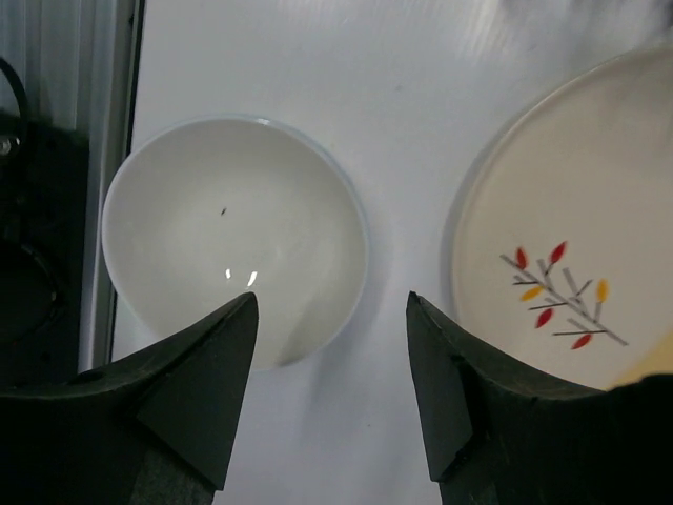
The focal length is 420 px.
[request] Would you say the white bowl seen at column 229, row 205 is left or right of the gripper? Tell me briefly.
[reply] Going by the photo, left.
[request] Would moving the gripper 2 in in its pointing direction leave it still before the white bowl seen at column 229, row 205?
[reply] yep
